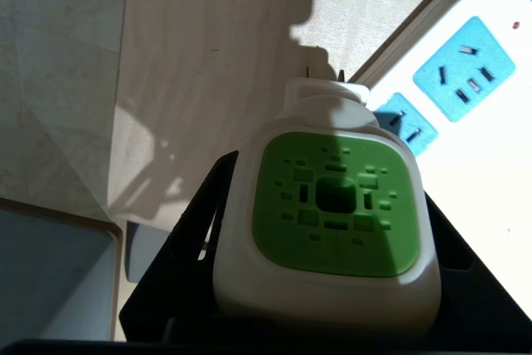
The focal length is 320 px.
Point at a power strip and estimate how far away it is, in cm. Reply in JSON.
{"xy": [473, 36], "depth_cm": 17.0}
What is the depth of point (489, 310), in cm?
7.2
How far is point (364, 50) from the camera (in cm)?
20.0
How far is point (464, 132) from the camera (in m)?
0.195
